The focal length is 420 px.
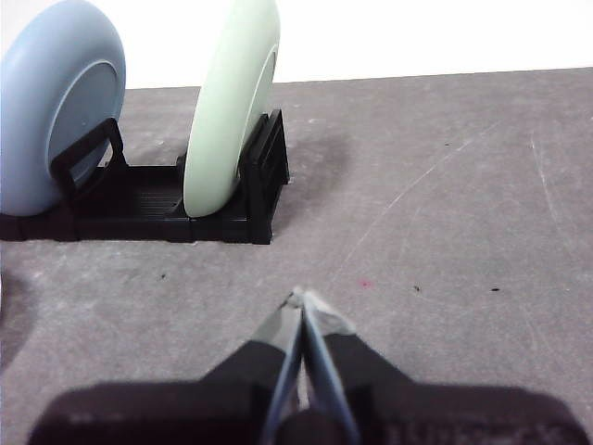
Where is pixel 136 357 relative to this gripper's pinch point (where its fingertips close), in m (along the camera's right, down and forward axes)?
(-0.107, 0.061, 0.135)

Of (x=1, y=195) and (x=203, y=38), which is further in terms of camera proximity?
(x=203, y=38)

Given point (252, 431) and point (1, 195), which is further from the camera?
point (1, 195)

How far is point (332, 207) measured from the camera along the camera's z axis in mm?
400

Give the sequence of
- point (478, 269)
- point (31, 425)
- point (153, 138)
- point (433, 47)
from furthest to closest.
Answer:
point (433, 47)
point (153, 138)
point (478, 269)
point (31, 425)

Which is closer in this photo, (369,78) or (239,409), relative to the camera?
(239,409)

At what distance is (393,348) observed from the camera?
0.850 feet

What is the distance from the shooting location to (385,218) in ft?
1.23

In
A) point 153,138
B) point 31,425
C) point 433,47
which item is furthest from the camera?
point 433,47

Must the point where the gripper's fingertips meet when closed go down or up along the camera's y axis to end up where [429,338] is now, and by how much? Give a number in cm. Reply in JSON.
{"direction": "down", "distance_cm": 4.8}

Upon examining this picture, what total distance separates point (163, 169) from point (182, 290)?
186mm

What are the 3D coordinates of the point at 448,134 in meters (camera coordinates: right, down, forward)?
(0.177, -0.105, 0.511)

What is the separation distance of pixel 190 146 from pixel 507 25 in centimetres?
61.5

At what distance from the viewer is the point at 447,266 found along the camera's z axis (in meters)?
0.32

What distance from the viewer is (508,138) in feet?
1.60

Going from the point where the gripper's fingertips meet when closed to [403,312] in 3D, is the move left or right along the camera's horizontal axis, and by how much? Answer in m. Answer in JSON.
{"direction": "right", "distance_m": 0.067}

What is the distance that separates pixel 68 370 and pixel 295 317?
0.739 ft

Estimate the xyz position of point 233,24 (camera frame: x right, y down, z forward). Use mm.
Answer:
(-45, -124, 265)

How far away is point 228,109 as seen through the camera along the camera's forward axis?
273mm

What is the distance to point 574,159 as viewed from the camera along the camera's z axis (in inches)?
17.07

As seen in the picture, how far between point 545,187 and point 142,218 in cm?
37.1

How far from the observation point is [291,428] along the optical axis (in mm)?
114

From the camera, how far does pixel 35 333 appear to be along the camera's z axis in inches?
11.54

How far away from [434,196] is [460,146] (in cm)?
11.6

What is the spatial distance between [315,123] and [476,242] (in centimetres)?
31.2

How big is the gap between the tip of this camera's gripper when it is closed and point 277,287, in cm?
18.2

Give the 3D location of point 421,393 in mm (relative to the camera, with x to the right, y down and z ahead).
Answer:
(16, 23, 56)
